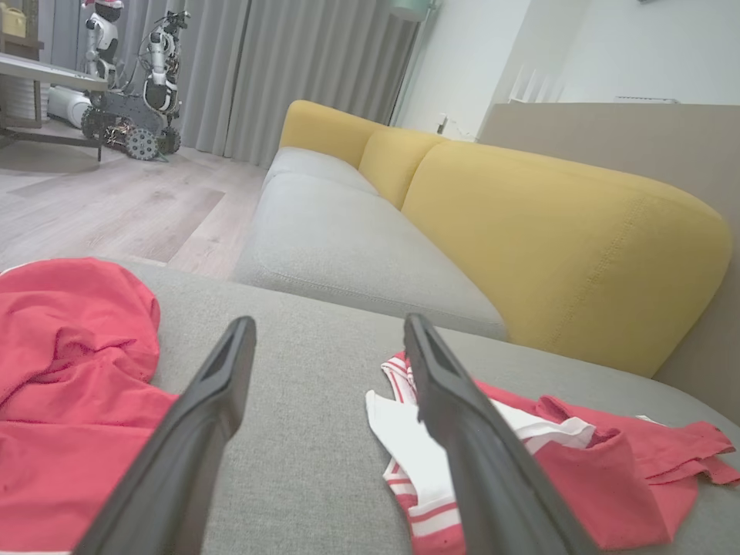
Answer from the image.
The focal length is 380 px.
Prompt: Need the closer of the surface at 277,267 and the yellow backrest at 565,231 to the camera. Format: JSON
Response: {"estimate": "surface at 277,267"}

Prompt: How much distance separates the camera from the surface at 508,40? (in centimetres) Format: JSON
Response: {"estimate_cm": 186.7}

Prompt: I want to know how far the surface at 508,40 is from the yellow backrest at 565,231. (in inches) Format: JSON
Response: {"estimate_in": 58.9}

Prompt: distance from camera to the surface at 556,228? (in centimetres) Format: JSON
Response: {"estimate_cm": 83.0}

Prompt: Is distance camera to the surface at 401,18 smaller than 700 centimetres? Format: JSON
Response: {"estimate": true}

